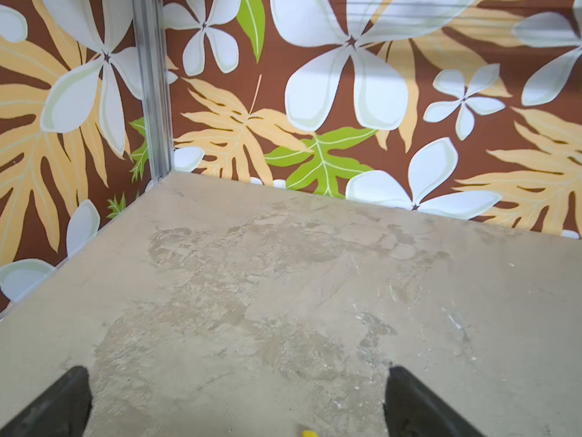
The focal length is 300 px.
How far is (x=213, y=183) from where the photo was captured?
52.2cm

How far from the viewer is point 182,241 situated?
1.234 ft

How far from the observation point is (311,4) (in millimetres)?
438

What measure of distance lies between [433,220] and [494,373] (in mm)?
245

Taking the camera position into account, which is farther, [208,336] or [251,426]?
[208,336]

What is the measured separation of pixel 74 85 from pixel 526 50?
584 millimetres

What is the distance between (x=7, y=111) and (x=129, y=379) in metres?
0.281

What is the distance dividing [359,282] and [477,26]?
0.348m

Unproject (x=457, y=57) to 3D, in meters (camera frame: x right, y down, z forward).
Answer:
(0.219, -0.204, 0.454)

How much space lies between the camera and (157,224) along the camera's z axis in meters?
0.400

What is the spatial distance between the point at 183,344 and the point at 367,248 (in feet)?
0.866

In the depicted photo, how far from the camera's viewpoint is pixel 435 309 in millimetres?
348

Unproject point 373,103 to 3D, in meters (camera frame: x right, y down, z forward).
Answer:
(0.122, -0.166, 0.493)

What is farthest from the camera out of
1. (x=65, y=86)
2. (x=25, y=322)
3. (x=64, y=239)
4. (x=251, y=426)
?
(x=64, y=239)

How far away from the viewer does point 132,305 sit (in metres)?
0.284

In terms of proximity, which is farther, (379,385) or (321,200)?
(321,200)

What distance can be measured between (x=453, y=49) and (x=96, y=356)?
54.6cm

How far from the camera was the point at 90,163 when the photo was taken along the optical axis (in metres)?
0.393

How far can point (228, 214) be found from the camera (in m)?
0.444

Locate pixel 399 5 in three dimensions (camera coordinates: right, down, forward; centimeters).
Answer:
(14.0, -26.6, 43.1)

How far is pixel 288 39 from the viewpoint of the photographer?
0.462 meters

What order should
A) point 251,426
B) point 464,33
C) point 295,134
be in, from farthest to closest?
point 295,134, point 464,33, point 251,426

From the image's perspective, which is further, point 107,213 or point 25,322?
point 107,213
